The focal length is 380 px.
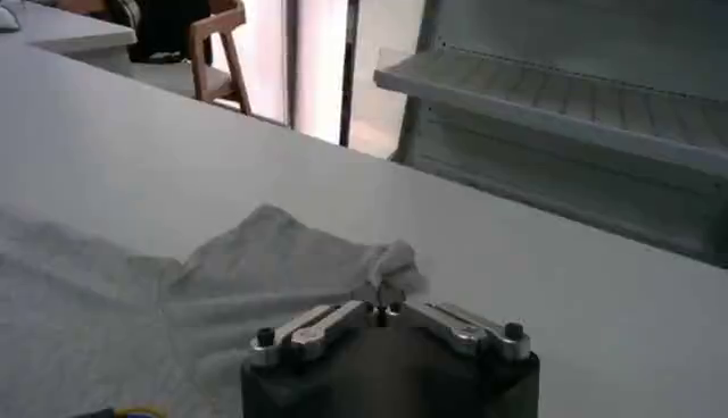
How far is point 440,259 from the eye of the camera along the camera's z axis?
0.813 feet

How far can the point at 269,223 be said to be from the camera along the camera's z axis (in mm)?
260

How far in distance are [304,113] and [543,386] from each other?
69.94 inches

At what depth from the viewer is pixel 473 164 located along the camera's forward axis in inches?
48.65

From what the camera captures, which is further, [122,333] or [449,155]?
[449,155]

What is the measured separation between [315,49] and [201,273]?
5.187ft

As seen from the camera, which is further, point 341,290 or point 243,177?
point 243,177

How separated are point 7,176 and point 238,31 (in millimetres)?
1760

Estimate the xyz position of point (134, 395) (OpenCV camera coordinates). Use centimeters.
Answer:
(-10.1, 7.7, 16.1)

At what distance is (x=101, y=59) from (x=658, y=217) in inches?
55.32

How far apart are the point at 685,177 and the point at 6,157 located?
4.426 ft

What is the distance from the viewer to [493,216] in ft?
0.955

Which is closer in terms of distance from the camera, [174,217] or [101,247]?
[101,247]

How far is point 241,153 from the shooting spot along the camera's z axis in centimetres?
33.4

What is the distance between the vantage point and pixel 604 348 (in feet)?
0.666

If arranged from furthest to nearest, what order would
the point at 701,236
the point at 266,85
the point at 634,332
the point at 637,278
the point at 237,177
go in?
the point at 266,85, the point at 701,236, the point at 237,177, the point at 637,278, the point at 634,332

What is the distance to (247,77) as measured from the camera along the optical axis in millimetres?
1889

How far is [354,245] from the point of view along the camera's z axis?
25.0cm

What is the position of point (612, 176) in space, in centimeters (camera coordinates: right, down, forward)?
(71.1, -11.6, 108.8)

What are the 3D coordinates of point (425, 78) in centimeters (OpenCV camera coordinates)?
(12.0, -28.5, 78.1)

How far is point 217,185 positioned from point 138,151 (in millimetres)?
92

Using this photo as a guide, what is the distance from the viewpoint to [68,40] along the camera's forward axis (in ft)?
2.091

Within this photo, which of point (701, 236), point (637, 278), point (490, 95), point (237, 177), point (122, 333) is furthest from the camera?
point (701, 236)
